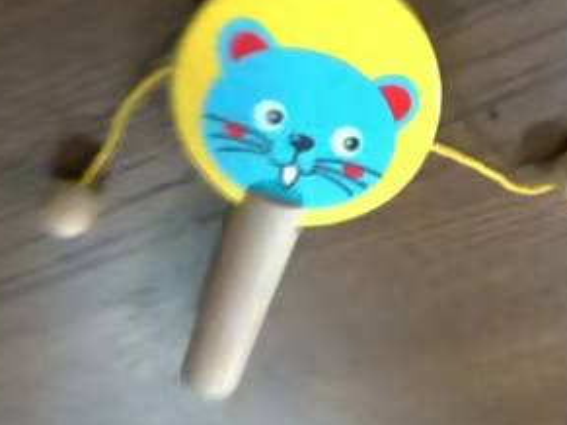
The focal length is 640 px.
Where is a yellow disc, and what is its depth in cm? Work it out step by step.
Location: (304, 96)
Edge pixels: (181, 43), (435, 130)
Span in pixels = sqrt((435 - 181)**2 + (130 - 43)**2) = 268 px
Real span ~ 4.9 cm
Distance = focal length * real span / span in pixels = 640 * 4.9 / 268 = 11.7 cm
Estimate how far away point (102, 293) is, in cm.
16.1
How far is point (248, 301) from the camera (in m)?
0.14
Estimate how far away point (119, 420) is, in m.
0.19
